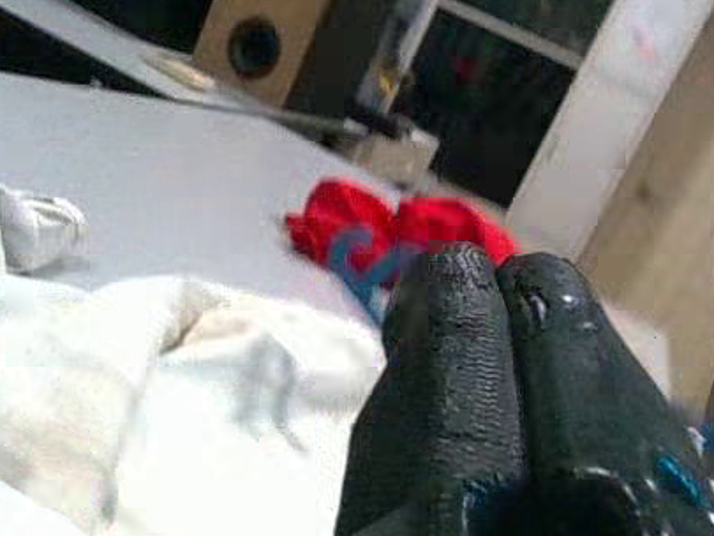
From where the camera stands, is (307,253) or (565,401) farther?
(307,253)

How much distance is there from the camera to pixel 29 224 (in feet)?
1.156

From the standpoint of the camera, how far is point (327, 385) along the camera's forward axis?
32.6 cm

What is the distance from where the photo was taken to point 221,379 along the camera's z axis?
0.976ft

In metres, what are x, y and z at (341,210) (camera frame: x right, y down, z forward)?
(-0.013, -0.050, 0.627)

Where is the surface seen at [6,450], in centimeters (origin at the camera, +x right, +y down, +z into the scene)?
(-9.4, 4.9, 20.8)

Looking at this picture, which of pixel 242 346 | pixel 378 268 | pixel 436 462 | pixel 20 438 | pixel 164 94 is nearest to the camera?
pixel 436 462

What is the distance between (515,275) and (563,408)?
0.027m

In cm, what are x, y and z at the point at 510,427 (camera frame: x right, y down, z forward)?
(1.3, 1.4, 6.2)

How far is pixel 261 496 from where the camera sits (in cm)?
24.6

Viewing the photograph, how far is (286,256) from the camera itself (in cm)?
57.7

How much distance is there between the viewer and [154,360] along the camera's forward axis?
0.276 metres

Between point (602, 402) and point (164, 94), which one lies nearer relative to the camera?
point (602, 402)

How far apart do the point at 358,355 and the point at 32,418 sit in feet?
0.500

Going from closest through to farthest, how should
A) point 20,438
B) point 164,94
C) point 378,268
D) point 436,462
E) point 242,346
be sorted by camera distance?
point 436,462 < point 20,438 < point 242,346 < point 378,268 < point 164,94

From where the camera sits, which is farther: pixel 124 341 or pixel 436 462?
pixel 124 341

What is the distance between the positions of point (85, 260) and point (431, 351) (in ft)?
1.222

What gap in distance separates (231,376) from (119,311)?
0.051 m

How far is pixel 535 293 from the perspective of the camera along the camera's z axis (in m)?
0.080

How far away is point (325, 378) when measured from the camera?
32.6 cm

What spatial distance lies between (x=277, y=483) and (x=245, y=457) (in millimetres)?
16

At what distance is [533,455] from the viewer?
0.199ft

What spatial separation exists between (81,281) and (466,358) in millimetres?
350
